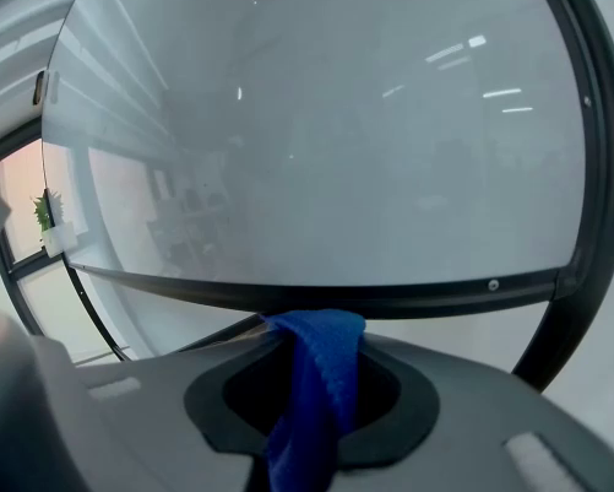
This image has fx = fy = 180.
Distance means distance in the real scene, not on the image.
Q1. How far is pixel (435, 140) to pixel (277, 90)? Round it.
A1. Somewhere around 7cm.

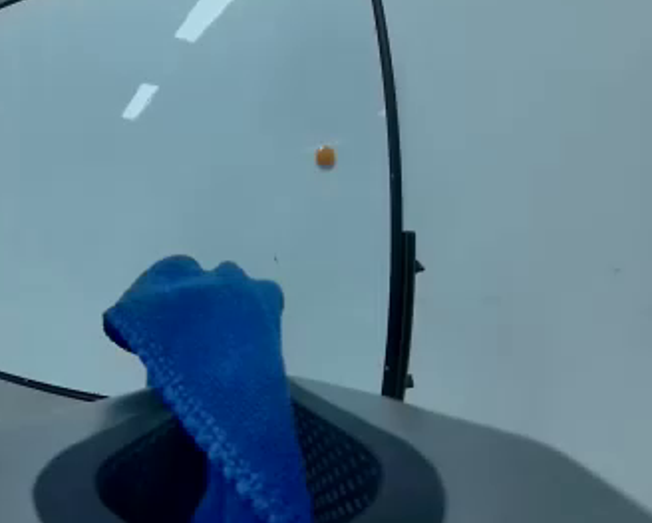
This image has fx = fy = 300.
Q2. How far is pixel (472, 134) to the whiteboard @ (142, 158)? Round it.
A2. Somewhere around 57cm.

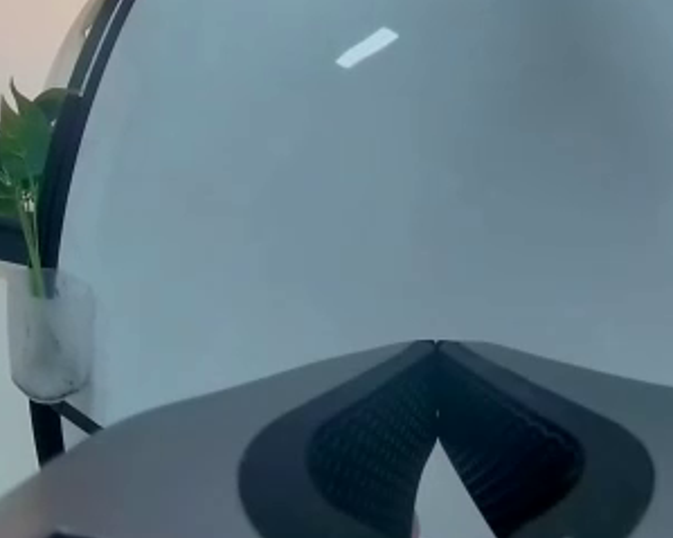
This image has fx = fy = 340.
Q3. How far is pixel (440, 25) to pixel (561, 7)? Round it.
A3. Somewhere around 10cm.

